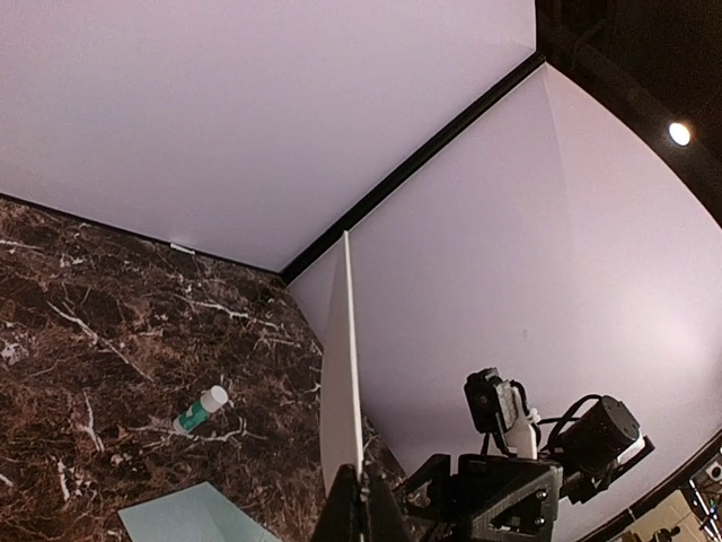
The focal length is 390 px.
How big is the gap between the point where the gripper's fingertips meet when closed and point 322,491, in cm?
53.6

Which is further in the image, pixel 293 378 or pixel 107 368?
pixel 293 378

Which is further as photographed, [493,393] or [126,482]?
[126,482]

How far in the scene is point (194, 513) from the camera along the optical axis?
1.133 feet

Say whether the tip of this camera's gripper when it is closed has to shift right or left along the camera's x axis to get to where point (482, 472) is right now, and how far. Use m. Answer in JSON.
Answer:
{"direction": "right", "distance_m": 0.114}

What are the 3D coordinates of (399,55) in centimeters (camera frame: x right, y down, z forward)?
(9.3, -41.6, 66.3)

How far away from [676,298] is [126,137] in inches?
43.17

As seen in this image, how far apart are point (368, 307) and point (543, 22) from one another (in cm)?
266.5

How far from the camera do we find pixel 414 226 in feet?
3.145

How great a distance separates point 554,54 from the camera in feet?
7.573

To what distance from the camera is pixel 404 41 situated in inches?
25.06

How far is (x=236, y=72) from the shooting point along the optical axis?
1.686 feet

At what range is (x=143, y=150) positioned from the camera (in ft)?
1.712

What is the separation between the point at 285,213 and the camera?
0.867 m

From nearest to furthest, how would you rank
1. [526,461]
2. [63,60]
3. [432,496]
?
[526,461] → [432,496] → [63,60]

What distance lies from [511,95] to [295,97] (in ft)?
2.009

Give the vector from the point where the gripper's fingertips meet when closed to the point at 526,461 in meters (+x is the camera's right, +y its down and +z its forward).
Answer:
(0.135, 0.095, 0.168)

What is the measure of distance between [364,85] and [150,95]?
1.301 ft

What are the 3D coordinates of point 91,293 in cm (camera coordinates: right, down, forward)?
(-35.0, 2.7, 44.2)

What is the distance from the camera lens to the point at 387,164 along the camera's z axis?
0.941 metres

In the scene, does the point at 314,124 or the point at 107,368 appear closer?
the point at 107,368

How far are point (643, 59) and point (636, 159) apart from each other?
187.6cm

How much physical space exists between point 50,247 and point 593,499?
1.127 metres

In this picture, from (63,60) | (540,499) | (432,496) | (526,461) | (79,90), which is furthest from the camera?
(79,90)

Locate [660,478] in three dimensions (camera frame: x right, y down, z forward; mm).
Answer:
(693, 460, 588)

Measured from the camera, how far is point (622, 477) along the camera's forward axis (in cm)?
63.2

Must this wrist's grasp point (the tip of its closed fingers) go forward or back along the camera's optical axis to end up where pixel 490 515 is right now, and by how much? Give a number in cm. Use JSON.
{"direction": "forward", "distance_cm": 11.8}
